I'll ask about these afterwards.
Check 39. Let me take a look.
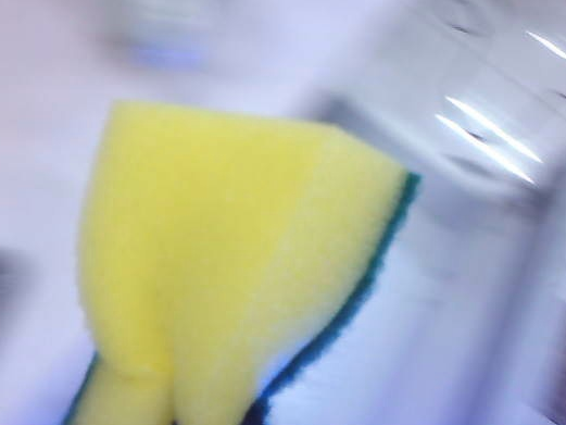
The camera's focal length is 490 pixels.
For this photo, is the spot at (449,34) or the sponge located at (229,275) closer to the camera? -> the sponge located at (229,275)
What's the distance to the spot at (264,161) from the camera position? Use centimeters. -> 8.9 cm
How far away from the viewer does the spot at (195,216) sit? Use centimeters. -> 9.5 cm
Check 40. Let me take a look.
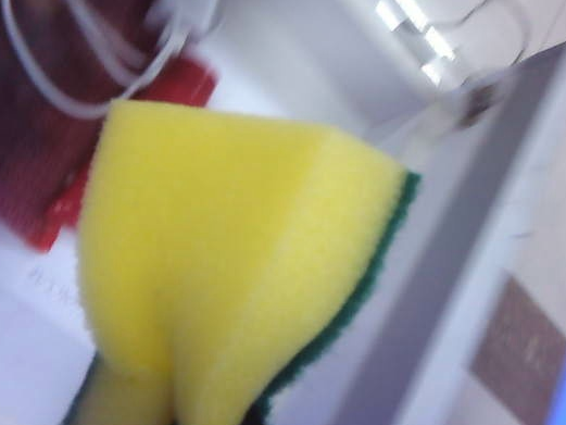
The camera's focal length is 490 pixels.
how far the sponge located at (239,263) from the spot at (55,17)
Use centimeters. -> 21.4 cm
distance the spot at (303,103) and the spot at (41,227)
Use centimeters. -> 19.5 cm
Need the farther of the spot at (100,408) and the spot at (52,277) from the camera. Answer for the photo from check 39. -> the spot at (52,277)
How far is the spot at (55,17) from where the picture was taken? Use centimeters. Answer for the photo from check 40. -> 24.0 cm
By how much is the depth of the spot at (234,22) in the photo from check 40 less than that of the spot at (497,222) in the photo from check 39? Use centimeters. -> 11.9 cm
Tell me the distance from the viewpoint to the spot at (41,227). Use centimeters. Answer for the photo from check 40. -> 25.4 cm
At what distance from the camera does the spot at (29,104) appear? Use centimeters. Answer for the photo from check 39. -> 24.2 cm
